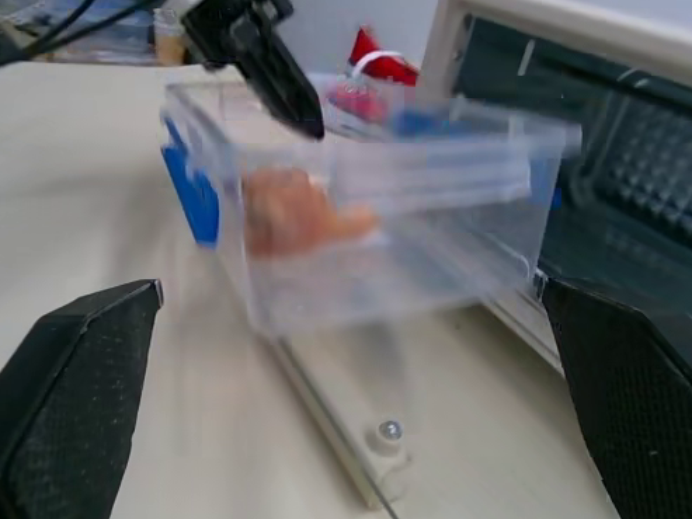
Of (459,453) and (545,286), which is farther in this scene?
(459,453)

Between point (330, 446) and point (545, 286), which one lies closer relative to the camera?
point (545, 286)

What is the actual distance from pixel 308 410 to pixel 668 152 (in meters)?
0.246

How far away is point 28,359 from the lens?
66mm

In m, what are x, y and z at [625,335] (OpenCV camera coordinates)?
(0.038, 0.010, 0.076)

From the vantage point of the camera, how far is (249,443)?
0.238 m

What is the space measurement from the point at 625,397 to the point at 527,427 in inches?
8.68

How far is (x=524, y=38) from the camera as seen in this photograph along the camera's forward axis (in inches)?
12.86

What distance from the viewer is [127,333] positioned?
85 mm

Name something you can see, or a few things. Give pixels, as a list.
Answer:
- container (351, 206)

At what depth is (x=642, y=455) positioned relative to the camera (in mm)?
72

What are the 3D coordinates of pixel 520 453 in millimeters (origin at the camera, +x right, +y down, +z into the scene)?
(82, 91, 263)

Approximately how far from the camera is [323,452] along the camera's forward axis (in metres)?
0.241

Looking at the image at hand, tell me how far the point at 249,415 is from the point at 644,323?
20.5 centimetres

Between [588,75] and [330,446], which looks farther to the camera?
[588,75]

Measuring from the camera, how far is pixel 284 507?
0.217 m

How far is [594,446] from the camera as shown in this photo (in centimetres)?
8.3

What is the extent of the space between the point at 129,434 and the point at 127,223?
1.027 feet
